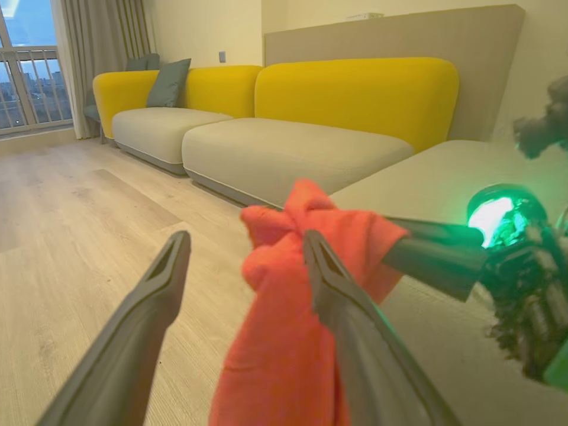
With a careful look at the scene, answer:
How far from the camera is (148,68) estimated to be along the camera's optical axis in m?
3.061

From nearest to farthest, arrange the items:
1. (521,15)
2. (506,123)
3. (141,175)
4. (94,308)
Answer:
(94,308), (521,15), (506,123), (141,175)

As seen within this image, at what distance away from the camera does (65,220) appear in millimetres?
1364

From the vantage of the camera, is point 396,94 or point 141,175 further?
point 141,175

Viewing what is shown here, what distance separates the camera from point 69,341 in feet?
2.467

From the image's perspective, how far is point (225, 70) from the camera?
2177 millimetres

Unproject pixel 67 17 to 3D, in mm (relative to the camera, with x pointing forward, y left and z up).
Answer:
(2624, 2227, 2023)

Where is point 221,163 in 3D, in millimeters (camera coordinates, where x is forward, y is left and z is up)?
(1486, 330, 260)

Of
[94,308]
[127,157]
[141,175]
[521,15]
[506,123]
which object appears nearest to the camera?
[94,308]

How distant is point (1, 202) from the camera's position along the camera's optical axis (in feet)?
5.103

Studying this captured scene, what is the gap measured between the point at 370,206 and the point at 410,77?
3.424 ft

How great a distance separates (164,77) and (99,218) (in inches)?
68.99

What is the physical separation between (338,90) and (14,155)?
3070 millimetres

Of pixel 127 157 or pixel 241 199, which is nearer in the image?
pixel 241 199

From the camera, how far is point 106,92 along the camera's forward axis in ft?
7.901

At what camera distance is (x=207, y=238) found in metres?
1.240

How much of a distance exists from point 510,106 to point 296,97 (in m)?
1.106

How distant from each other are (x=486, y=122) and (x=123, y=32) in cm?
362.6

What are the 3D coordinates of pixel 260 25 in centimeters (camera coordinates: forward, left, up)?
(222.9, 19.1, 150.0)

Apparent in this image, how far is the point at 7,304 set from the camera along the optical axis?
0.850 meters

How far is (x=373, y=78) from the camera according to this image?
1.494m

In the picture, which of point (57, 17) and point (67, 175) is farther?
point (57, 17)

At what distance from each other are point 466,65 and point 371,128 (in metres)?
0.551
